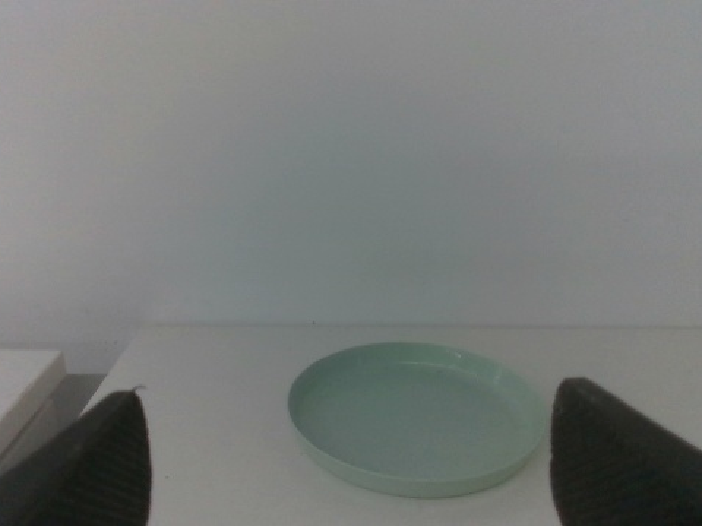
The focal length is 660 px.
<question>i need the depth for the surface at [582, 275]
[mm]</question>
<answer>about 652 mm</answer>
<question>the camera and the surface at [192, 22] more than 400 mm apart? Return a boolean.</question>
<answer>true</answer>
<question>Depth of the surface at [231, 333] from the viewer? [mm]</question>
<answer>about 646 mm</answer>
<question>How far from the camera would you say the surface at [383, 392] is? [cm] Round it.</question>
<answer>about 54 cm</answer>
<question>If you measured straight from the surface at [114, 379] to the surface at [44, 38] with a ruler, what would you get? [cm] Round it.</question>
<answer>about 30 cm</answer>
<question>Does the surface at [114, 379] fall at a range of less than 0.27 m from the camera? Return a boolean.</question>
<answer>false</answer>
